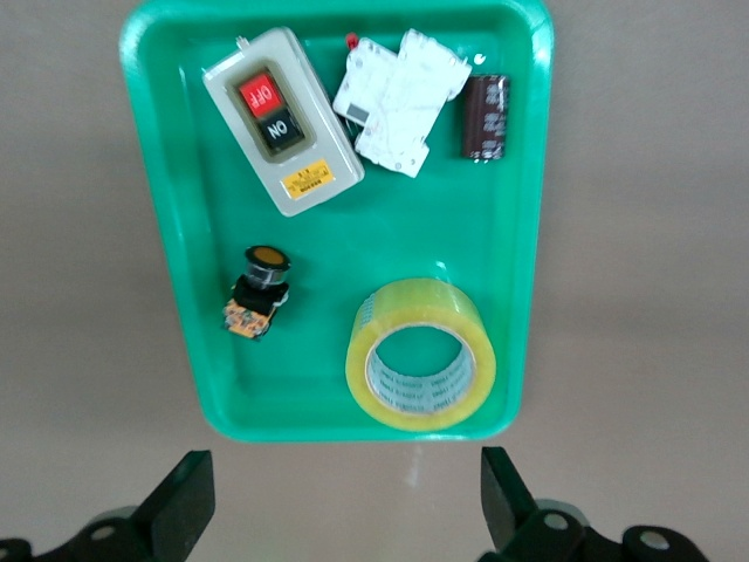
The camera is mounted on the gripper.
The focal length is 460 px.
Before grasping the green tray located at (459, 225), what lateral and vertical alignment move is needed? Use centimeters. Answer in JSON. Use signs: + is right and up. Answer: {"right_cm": 7.1, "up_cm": 9.2}
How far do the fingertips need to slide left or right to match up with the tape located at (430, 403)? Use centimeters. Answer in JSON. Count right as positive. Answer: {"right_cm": 5.1}
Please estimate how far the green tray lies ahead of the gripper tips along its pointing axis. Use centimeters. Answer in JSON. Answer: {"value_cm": 18.3}
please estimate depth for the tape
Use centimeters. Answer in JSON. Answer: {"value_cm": 36.2}
